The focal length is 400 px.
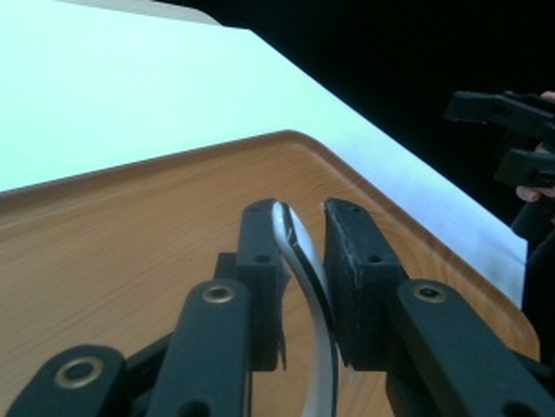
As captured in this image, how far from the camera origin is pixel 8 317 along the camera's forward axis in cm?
14.2

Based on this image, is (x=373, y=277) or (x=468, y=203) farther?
(x=468, y=203)

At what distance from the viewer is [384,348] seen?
0.078 meters

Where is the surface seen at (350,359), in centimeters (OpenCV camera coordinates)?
(1.5, 3.0, 8.0)

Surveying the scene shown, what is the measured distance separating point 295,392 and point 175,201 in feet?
0.410

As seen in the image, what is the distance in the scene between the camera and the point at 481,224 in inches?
18.22

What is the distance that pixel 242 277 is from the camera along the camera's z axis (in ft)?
0.248

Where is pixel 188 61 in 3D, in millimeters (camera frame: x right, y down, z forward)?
(-93, -154, 408)

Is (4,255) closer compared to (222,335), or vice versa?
(222,335)

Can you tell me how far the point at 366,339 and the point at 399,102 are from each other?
1.209 metres

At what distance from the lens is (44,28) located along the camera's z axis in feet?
1.033

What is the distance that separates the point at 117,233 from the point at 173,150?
0.328ft

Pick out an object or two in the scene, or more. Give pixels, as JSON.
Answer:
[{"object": "curved handle", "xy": [302, 270]}]

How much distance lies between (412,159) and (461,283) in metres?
0.226

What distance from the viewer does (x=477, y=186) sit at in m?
1.158

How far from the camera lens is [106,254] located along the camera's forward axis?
184 mm

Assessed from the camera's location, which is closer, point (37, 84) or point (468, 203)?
point (37, 84)

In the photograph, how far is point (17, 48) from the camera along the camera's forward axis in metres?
0.278
